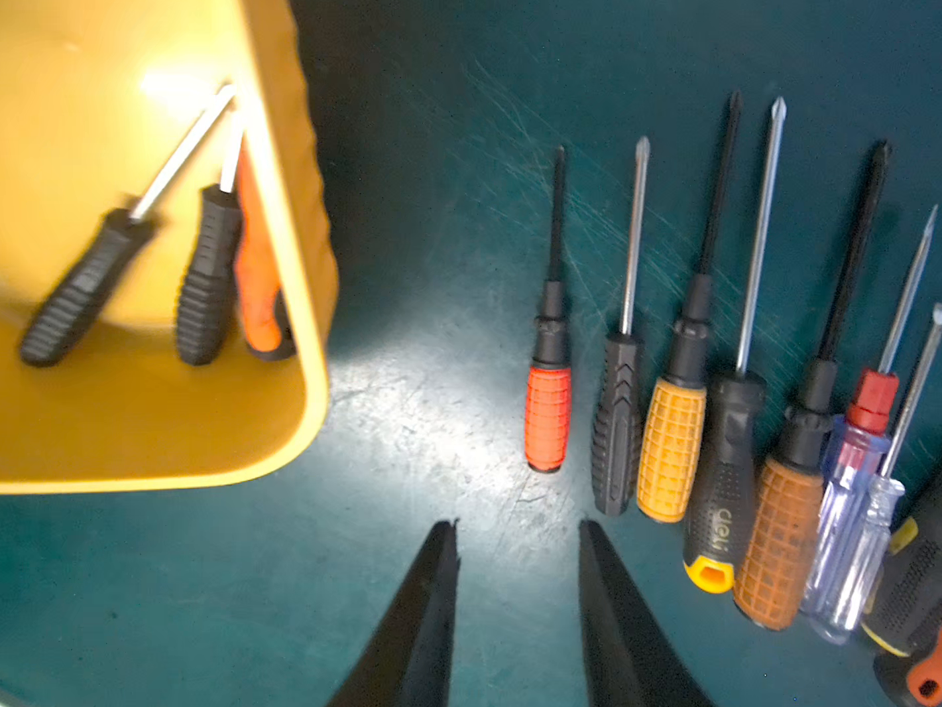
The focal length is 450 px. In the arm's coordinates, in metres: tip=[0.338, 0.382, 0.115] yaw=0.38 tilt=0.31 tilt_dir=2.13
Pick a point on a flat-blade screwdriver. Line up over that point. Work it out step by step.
Flat-blade screwdriver: at (615, 434)
Where the gripper would land: (519, 397)
Error right in the image ≈ 0.040 m
Error up in the image ≈ -0.011 m
Image right, in the arm's axes = (cos(yaw), sin(yaw)) = (cos(0.38), sin(0.38)) = (0.929, 0.371)
Image up, in the arm's axes = (-sin(yaw), cos(yaw)) = (-0.371, 0.929)
Move = error right * image right + error up * image up = 0.040 * (0.929, 0.371) + (-0.011) * (-0.371, 0.929) = (0.041, 0.005) m
New position = tip + move = (0.338, 0.382) + (0.041, 0.005) = (0.379, 0.387) m
Length of the move = sqrt(0.041^2 + 0.005^2) = 0.041 m
Lined up already (within 0.02 m)? 0.041 >= 0.02, so no
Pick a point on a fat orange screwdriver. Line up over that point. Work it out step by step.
Fat orange screwdriver: at (549, 393)
Where the gripper would land: (519, 397)
Error right in the image ≈ 0.012 m
Error up in the image ≈ 0.007 m
Image right, in the arm's axes = (cos(yaw), sin(yaw)) = (cos(0.38), sin(0.38)) = (0.929, 0.371)
Image up, in the arm's axes = (-sin(yaw), cos(yaw)) = (-0.371, 0.929)
Move = error right * image right + error up * image up = 0.012 * (0.929, 0.371) + 0.007 * (-0.371, 0.929) = (0.009, 0.011) m
New position = tip + move = (0.338, 0.382) + (0.009, 0.011) = (0.347, 0.393) m
Length of the move = sqrt(0.009^2 + 0.011^2) = 0.014 m
Lined up already (within 0.02 m)? 0.014 < 0.02, so yes
